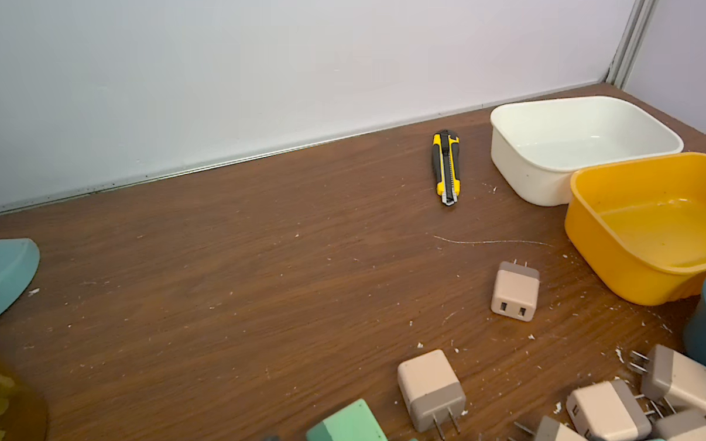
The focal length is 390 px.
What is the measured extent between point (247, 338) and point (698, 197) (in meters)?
0.562

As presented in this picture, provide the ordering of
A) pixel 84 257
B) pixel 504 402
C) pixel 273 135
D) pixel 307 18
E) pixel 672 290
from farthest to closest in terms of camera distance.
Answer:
pixel 273 135
pixel 307 18
pixel 84 257
pixel 672 290
pixel 504 402

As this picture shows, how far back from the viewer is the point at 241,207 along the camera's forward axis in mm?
496

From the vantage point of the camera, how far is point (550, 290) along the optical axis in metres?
0.372

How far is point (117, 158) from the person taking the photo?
1.825 feet

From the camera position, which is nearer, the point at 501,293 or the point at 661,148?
the point at 501,293

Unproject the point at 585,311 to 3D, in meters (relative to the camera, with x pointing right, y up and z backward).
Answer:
(0.229, -0.085, -0.352)

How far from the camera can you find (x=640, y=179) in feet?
1.447

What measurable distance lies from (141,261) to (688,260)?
58.6 centimetres

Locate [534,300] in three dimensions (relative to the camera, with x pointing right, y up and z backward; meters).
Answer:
(0.169, -0.071, -0.340)

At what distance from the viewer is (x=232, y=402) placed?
0.327 m

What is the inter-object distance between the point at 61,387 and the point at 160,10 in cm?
36.3

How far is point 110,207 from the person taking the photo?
0.514 m

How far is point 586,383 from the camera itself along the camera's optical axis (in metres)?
0.303

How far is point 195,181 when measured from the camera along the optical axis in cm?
54.2

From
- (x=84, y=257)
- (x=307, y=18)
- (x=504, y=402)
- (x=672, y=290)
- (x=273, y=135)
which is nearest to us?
(x=504, y=402)

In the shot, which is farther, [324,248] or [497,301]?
[324,248]

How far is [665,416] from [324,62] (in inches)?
21.45

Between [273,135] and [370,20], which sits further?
[273,135]

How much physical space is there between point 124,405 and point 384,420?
7.71 inches

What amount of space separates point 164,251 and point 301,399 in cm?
22.3

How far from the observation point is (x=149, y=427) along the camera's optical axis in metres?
0.321

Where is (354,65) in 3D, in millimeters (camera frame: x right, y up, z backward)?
(8, 212, -590)
